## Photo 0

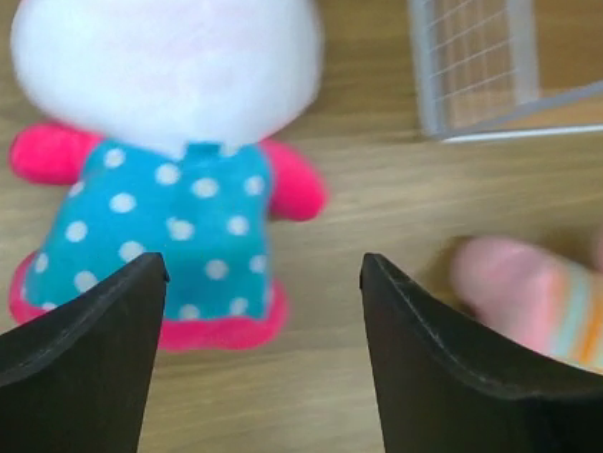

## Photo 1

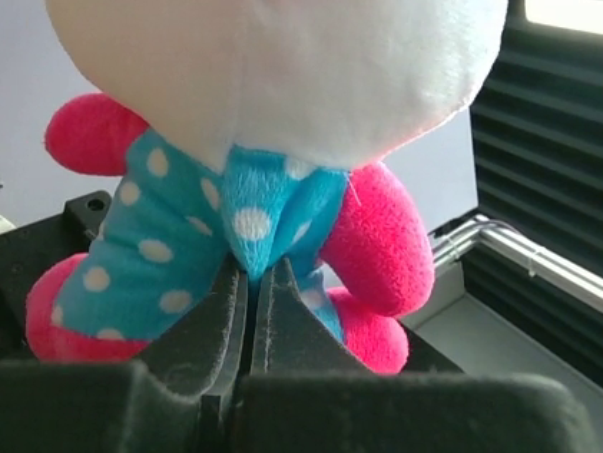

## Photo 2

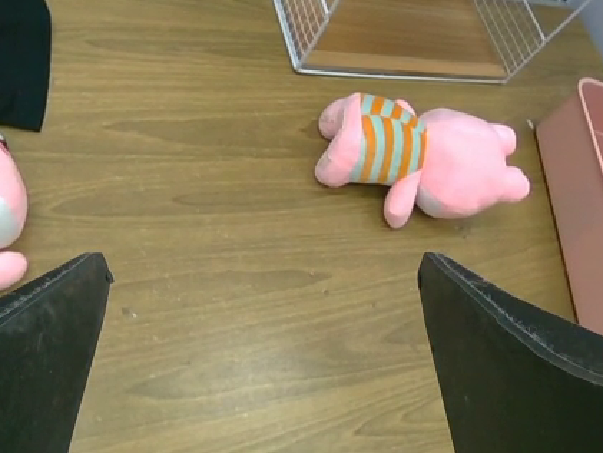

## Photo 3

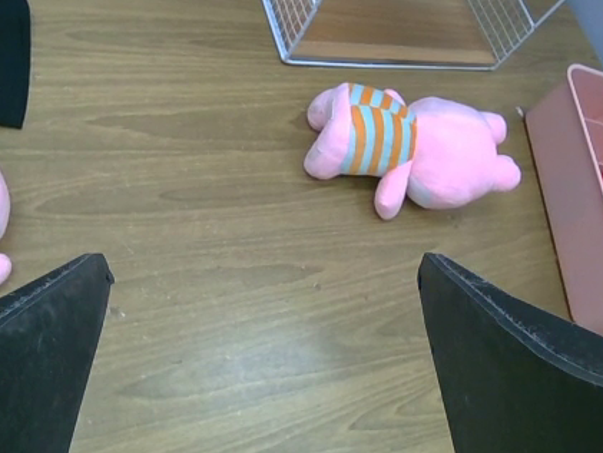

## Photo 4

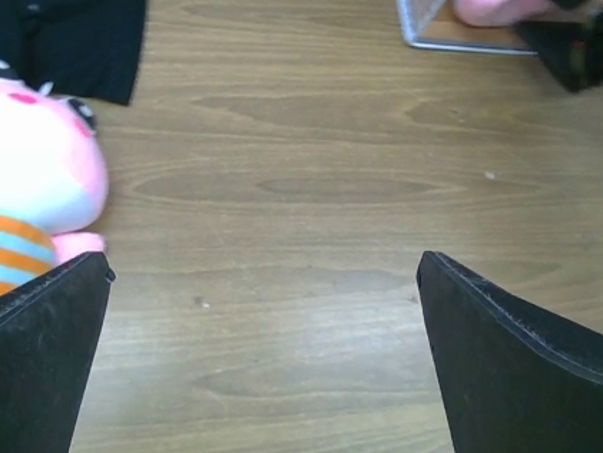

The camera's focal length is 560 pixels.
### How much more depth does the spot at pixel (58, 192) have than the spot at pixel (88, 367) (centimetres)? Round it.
20 centimeters.

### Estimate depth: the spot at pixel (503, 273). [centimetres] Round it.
Maybe 48 centimeters.

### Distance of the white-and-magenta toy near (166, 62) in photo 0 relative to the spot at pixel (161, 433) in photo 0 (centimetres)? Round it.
Roughly 17 centimeters in a straight line.

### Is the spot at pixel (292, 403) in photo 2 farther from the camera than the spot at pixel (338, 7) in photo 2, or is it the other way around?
That would be the spot at pixel (338, 7) in photo 2.

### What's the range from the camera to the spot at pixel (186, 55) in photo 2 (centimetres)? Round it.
Close to 54 centimeters.

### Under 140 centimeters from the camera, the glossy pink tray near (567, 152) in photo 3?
Yes.

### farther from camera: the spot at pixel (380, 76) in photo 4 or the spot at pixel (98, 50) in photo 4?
The spot at pixel (380, 76) in photo 4 is further away.

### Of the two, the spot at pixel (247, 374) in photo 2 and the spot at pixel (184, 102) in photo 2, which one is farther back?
The spot at pixel (184, 102) in photo 2 is the farther one.

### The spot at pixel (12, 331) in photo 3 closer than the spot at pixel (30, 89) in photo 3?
Yes.

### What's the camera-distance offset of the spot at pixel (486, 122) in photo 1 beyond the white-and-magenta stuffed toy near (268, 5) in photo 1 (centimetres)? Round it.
Around 287 centimeters deeper.

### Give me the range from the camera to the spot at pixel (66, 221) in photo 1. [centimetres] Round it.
Looks like 26 centimeters.

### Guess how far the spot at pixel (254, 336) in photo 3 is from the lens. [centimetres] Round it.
Approximately 44 centimeters.

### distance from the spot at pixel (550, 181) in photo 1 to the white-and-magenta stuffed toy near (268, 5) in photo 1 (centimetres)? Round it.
My estimate is 295 centimeters.

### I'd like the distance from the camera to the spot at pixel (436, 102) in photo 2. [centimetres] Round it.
It's 66 centimeters away.

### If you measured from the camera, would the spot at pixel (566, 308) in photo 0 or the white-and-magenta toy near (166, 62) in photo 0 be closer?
the white-and-magenta toy near (166, 62) in photo 0

